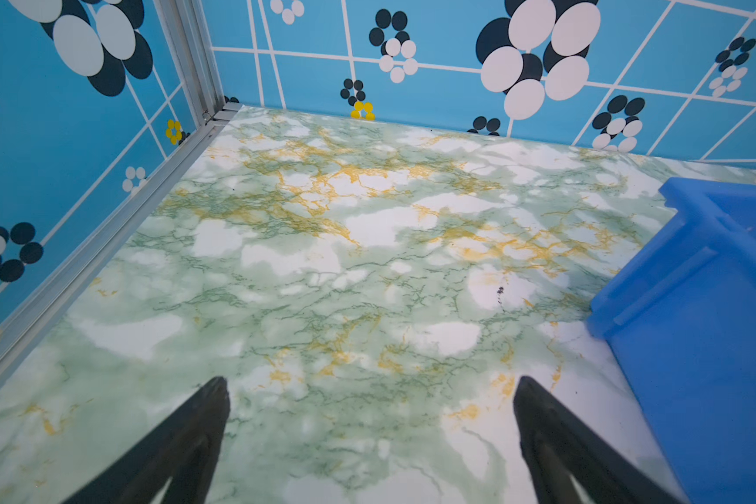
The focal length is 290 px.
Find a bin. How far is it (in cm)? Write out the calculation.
Pixel: (702, 343)
Endpoints: (678, 178), (678, 478)
Apparent size = 478 − 178 = 300 px
Physical size ≈ 16.5 cm
Depth = focal length × physical size ÷ apparent size = 290 × 16.5 ÷ 300 = 15.9 cm
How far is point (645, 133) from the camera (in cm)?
46.3
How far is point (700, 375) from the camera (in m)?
0.16
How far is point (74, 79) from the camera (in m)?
0.28
